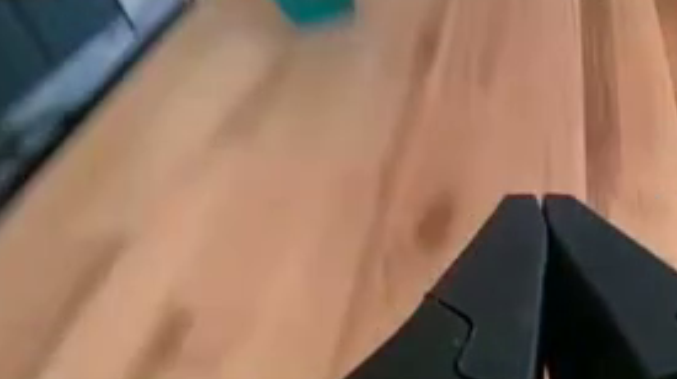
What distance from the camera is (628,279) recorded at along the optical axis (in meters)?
0.076

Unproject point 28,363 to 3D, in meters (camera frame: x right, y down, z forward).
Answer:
(-0.125, 0.070, 0.364)

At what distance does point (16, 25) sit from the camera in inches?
109.82

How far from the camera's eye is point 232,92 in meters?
0.514

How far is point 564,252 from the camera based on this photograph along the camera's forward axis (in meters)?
0.084

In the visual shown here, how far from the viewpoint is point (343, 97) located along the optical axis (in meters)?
0.465

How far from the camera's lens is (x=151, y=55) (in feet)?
1.988

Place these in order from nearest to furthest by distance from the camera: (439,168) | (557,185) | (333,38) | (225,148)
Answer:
(557,185), (439,168), (225,148), (333,38)

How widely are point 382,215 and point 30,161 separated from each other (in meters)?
0.246

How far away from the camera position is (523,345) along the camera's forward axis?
2.58 inches

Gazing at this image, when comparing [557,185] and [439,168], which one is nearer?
[557,185]

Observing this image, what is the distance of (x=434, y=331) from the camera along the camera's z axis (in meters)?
0.069

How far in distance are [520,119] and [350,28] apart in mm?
187

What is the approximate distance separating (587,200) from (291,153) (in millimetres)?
167

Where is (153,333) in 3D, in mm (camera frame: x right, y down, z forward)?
(-73, 57, 351)

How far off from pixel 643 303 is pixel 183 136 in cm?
43.1

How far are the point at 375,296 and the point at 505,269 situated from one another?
24.8 cm

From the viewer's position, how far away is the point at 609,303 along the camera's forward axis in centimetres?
7.2

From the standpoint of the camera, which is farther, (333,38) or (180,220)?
(333,38)

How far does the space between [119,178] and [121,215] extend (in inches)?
1.53

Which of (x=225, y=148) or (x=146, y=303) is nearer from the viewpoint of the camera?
(x=146, y=303)

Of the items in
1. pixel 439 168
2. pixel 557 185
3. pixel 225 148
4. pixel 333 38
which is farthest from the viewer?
pixel 333 38

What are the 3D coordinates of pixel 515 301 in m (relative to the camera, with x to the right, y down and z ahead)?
(0.016, 0.010, 0.073)
